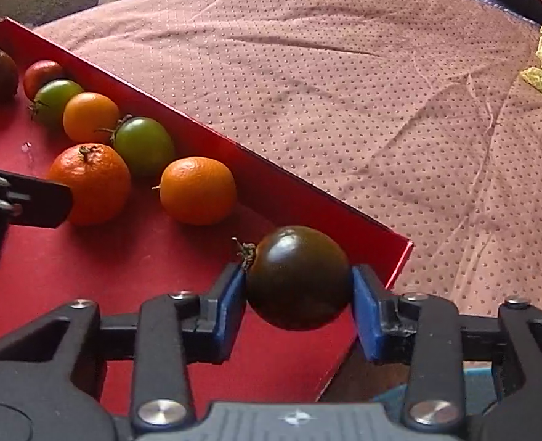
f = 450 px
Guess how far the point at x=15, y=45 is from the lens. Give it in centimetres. Around 30.2 cm
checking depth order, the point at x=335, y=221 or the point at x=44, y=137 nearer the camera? The point at x=335, y=221
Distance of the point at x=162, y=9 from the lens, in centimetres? Around 36.1 cm
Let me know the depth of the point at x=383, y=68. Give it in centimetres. Around 32.5 cm
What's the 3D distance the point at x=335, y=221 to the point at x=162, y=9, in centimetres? Around 26.7 cm
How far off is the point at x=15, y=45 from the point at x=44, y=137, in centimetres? Around 11.6 cm
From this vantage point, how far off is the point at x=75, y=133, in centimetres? Around 23.8 cm
